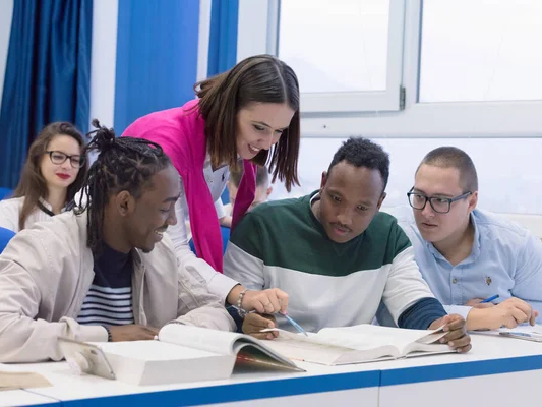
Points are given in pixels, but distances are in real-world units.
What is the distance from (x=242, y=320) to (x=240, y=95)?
544mm

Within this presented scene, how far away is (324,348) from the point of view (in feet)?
4.89

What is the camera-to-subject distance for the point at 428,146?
3.70 meters

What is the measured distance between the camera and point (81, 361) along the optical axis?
1171 millimetres

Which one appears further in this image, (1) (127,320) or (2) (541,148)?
(2) (541,148)

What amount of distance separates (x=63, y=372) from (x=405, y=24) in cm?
292

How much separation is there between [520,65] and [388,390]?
2.47 metres

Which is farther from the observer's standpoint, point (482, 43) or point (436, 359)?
point (482, 43)

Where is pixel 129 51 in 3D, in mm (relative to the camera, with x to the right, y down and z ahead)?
(-723, -778, 4212)

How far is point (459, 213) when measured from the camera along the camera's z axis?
2282 millimetres

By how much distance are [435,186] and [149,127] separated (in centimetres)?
80

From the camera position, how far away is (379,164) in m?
2.02

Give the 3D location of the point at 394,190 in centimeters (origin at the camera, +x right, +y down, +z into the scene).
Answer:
(56, -6, 375)

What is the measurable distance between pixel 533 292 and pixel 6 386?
1.70 m

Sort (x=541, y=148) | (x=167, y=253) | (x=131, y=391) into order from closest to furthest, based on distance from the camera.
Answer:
(x=131, y=391), (x=167, y=253), (x=541, y=148)

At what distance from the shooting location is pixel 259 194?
3.80 meters

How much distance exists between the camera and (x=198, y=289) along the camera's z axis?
5.80ft

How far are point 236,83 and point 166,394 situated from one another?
1085mm

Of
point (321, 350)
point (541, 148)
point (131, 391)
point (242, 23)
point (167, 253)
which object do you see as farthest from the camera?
point (242, 23)

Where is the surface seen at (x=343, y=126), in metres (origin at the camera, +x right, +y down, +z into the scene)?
(0.34, -0.36, 3.89)

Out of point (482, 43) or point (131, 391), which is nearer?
point (131, 391)

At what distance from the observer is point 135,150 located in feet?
5.51

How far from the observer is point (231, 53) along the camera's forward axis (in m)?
4.00
